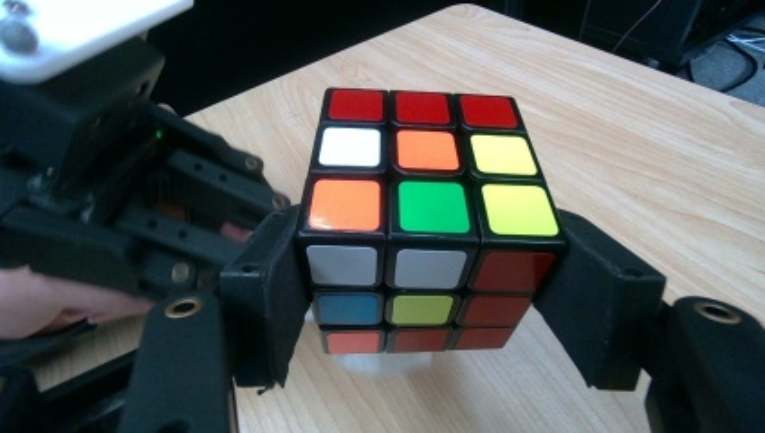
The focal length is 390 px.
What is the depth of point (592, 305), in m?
0.070
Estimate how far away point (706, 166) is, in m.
0.257
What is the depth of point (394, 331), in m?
0.097
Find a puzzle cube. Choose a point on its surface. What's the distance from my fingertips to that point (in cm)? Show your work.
Where the fingertips would meet: pixel (412, 239), depth ≈ 11.2 cm
Puzzle cube: pixel (432, 242), depth ≈ 7.2 cm
Forward = object depth − fingertip depth = 7.2 − 11.2 = -4.0 cm
Right of the fingertips ≈ 0.0 cm
Down from the fingertips ≈ -0.2 cm
Straight-line distance = √(forward² + right² + down²) = √((-4.0)² + 0.0² + (-0.2)²) = 4.0 cm
